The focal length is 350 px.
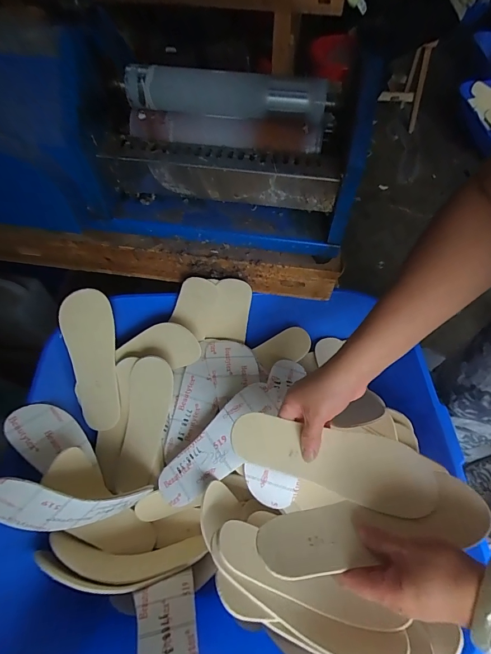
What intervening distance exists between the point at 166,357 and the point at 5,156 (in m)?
0.35

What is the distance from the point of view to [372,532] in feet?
1.16

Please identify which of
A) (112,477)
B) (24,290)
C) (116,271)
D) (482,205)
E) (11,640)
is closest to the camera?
(482,205)

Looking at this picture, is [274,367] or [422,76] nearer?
[274,367]

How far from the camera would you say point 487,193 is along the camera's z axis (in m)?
0.32

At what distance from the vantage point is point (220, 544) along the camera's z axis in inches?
15.92

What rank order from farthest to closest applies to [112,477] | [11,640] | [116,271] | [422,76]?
[422,76], [116,271], [112,477], [11,640]

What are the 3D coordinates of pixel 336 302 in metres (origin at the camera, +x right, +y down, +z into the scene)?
(0.159, -0.043, 0.610)

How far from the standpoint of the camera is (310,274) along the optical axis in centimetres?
54.0

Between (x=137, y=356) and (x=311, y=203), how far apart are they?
1.189 feet

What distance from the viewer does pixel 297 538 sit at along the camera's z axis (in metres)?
0.35

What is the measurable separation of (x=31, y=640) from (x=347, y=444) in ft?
1.36

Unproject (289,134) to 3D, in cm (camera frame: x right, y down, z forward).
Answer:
(6.0, -25.9, 46.7)

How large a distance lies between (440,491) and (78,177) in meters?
0.58

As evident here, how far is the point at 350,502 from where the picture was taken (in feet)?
1.28

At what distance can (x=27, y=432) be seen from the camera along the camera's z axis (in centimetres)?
47.5

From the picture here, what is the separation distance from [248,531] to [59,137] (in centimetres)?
54.3

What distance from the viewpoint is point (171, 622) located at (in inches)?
15.94

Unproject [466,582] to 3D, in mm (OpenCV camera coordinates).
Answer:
(176, 203, 277)

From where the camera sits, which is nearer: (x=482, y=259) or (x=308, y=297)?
(x=482, y=259)

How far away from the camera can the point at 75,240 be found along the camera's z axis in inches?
22.02

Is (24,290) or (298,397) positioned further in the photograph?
(24,290)

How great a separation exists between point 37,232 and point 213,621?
0.60 metres
